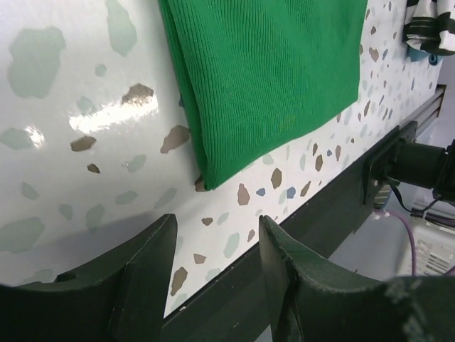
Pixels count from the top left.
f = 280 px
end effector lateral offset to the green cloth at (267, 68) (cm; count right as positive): 2.8
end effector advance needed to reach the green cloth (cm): 6.4
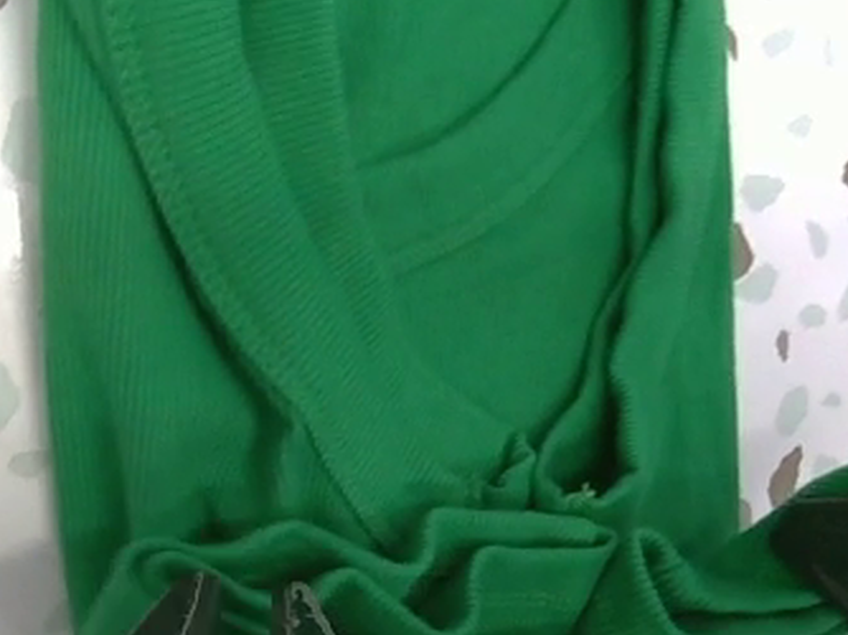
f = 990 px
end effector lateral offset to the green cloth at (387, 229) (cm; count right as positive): 2.7
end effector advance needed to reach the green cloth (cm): 8.5
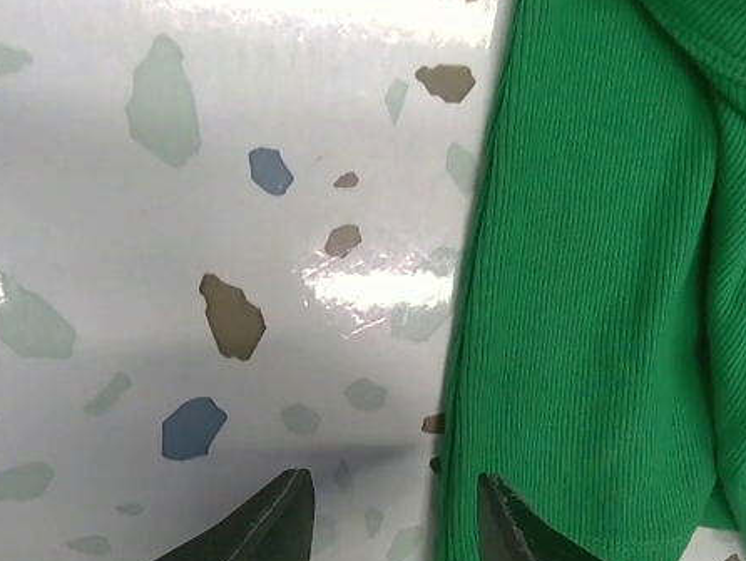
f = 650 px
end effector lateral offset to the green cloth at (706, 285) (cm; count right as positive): 8.5
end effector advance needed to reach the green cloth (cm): 5.7
